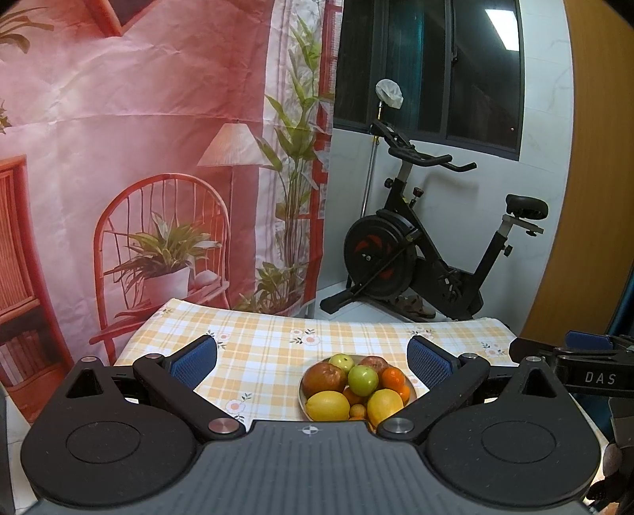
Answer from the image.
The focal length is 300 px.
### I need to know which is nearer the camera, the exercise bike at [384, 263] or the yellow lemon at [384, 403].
yellow lemon

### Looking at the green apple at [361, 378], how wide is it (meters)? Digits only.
0.045

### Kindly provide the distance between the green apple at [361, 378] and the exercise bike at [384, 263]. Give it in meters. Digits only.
1.211

